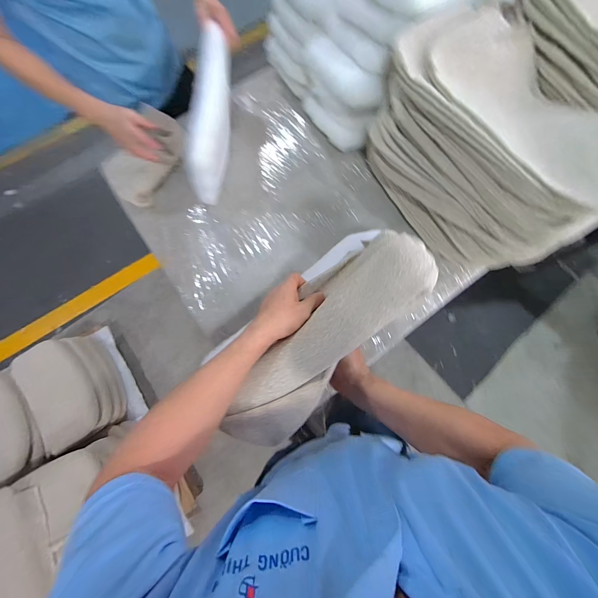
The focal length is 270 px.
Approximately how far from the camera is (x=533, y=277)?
1.48m

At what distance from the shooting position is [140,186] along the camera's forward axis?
786 millimetres

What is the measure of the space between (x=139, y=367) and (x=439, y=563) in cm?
164.6

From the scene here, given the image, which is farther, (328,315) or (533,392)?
(533,392)

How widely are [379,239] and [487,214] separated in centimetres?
26.8

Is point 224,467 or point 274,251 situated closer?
point 274,251

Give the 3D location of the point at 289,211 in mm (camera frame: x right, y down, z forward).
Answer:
(-30, -266, 825)

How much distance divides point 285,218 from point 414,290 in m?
0.52

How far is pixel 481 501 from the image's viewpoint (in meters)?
0.23

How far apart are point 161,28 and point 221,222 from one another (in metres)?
0.60

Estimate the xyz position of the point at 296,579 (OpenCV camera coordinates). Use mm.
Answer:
(-1, 199, 191)

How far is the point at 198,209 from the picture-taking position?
812 mm

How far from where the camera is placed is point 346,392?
0.46 metres

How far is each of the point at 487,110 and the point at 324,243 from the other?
44.2cm

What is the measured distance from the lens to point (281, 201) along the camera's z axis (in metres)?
0.84

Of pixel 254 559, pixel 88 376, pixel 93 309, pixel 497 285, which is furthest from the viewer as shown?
pixel 93 309

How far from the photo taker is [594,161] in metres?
0.45

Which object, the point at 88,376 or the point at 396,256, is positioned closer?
the point at 396,256

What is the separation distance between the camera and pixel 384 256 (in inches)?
16.51

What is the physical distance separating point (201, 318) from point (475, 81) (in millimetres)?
807

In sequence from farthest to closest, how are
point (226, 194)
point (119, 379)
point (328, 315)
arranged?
point (119, 379) > point (226, 194) > point (328, 315)

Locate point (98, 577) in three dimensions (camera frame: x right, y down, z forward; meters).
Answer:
(-0.150, 0.208, 0.202)

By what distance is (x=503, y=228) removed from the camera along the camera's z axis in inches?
21.29
